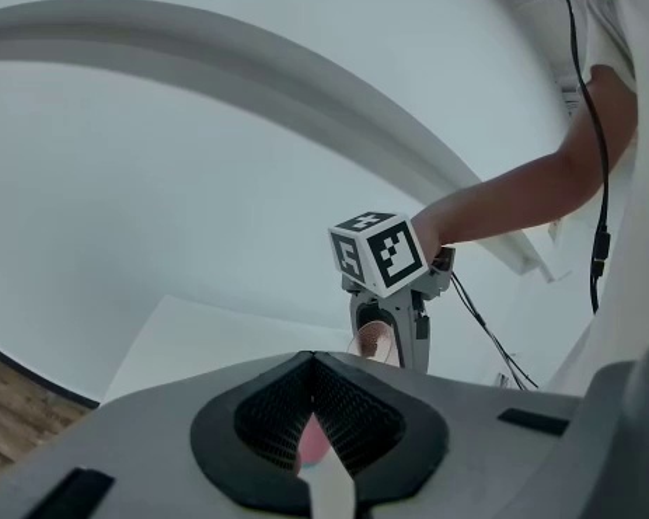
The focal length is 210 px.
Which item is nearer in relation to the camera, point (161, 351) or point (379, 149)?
point (161, 351)

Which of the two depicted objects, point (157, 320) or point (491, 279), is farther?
point (491, 279)

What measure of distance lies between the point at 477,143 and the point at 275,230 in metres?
0.842

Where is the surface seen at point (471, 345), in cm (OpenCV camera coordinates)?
(106.9, 62.9, 133.1)

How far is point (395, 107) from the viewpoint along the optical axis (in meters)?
0.528

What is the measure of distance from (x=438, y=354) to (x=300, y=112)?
1.416m

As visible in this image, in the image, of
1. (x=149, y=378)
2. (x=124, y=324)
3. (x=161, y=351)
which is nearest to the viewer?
(x=149, y=378)

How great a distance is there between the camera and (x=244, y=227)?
60.9 centimetres

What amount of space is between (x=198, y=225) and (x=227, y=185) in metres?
0.145

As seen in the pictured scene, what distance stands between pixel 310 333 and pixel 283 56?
2.702ft

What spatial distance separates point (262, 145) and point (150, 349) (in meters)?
0.596

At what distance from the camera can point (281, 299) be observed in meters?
0.709

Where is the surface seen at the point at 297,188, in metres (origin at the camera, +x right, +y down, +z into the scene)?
(-0.082, -0.222, 0.639)

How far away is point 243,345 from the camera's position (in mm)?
472

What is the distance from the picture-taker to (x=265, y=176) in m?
0.594

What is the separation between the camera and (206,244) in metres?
0.580

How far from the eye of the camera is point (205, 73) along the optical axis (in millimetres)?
447

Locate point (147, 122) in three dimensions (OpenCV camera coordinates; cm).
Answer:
(-50.6, -39.4, 42.9)

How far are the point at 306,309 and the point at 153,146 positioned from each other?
721 mm

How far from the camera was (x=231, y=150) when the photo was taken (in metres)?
0.541

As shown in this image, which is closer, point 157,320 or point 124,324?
point 157,320

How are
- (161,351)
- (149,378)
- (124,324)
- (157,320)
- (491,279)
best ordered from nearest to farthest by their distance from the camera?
1. (149,378)
2. (161,351)
3. (157,320)
4. (124,324)
5. (491,279)

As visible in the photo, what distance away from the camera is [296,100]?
564 mm
